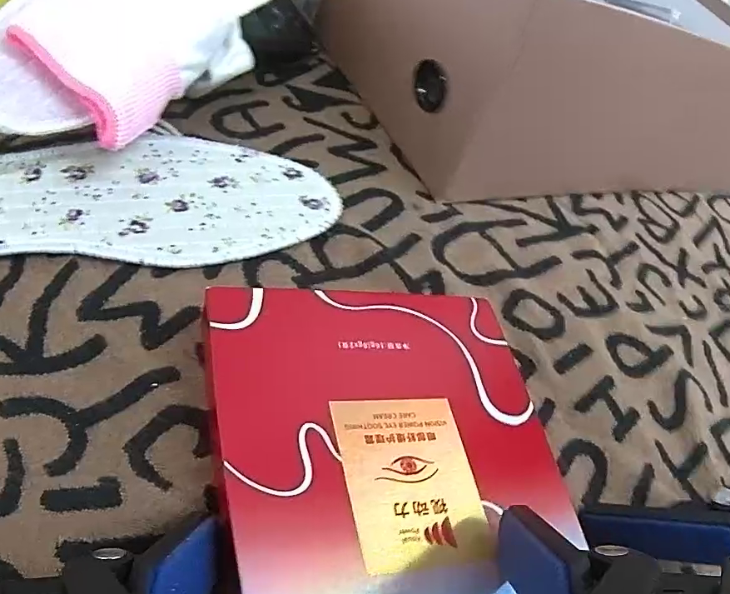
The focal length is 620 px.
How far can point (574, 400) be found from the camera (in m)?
0.223

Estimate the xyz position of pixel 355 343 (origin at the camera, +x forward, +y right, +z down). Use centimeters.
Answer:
(17.3, -0.3, 1.3)

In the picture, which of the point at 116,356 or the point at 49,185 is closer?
the point at 116,356

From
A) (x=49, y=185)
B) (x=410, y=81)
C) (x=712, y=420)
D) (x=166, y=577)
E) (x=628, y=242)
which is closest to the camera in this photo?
(x=166, y=577)

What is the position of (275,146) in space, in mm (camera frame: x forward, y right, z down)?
(286, -42, -72)

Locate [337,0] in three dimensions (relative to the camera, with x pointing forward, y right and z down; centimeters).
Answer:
(34.3, -1.6, -17.9)

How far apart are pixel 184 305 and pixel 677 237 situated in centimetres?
28.6

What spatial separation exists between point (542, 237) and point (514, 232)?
0.052 feet

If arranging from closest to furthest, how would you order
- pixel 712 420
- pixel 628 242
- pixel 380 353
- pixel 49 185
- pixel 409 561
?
pixel 409 561
pixel 380 353
pixel 49 185
pixel 712 420
pixel 628 242

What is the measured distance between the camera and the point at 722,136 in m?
0.347

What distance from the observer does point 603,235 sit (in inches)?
12.41

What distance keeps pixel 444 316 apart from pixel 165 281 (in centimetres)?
9.6

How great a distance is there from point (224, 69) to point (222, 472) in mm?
209

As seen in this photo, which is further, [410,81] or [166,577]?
[410,81]

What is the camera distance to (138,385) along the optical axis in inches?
6.95

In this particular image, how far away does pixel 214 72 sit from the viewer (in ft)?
0.907

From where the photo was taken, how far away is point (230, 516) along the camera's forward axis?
13.2 cm

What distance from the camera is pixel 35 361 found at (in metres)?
0.172

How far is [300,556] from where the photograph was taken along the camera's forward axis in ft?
0.427

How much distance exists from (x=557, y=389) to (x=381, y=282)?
7.8 centimetres

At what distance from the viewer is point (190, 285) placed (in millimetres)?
210

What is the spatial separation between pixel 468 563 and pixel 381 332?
0.070m

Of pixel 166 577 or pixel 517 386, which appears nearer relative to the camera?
pixel 166 577
